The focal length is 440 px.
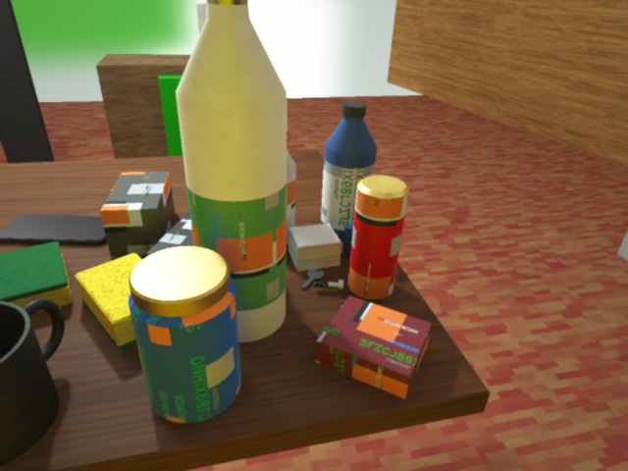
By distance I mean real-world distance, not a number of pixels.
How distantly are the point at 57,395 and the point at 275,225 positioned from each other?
230 mm

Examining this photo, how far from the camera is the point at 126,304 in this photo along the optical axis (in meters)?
0.424

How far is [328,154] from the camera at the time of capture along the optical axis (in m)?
0.570

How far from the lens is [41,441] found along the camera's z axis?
1.114 ft

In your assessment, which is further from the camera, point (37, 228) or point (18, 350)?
point (37, 228)

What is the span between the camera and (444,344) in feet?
1.462

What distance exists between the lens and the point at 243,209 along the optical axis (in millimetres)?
364

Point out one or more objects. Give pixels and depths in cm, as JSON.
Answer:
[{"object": "key", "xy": [313, 277], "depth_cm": 53.0}, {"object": "can", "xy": [377, 235], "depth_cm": 45.5}, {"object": "jar", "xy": [186, 332], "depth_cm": 30.4}, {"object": "mug", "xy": [26, 377], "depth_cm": 31.7}]

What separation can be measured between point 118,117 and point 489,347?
1756 mm

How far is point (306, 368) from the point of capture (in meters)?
0.412

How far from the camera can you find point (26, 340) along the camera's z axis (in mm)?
317

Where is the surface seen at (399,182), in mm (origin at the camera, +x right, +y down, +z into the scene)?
(89, -55, 459)

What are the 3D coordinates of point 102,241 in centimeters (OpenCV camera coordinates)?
(-27.6, 0.8, 57.8)

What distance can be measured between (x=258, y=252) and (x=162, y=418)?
0.156 metres

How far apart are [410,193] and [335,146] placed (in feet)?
7.677

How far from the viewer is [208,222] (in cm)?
37.4

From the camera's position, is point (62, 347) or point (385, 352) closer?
point (385, 352)

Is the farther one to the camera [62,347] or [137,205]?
[137,205]
